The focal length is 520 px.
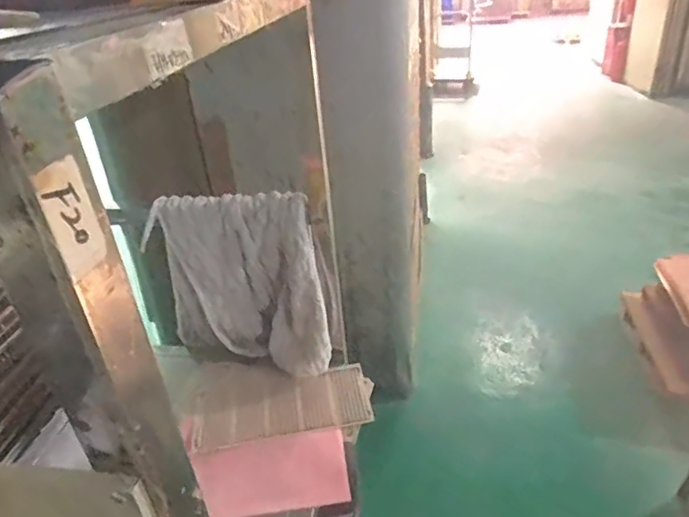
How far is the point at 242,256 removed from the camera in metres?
0.982

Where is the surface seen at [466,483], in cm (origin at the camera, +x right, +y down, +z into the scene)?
(39.0, 72.2, 168.2)

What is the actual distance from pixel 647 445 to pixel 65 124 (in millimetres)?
1838

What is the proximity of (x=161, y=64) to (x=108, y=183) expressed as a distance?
143.6 cm

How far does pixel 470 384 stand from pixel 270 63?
1.266 meters

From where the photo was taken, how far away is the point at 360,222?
5.432 ft

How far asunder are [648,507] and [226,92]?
1705 millimetres

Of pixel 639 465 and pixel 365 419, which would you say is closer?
pixel 365 419

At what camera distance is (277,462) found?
0.851 meters

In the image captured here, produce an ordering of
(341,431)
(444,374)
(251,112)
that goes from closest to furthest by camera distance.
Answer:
1. (341,431)
2. (251,112)
3. (444,374)

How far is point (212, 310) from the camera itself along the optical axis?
1.040 m

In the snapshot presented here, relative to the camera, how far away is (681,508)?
1.412m

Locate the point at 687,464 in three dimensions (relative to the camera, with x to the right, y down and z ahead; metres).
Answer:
(1.001, 0.601, 1.526)

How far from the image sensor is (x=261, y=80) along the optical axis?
138.6 centimetres

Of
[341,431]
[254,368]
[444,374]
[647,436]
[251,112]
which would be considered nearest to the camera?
[341,431]

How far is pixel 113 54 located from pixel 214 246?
26.74 inches

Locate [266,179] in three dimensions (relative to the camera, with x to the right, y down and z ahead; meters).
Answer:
(-0.229, -0.234, 1.537)

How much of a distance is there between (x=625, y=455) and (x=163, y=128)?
1.700m

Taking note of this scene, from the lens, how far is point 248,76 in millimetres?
1397

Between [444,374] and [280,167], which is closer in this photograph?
[280,167]

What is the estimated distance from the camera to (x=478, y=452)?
1750 mm

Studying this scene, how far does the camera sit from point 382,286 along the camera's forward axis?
179.7 centimetres

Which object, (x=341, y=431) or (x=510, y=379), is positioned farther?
(x=510, y=379)
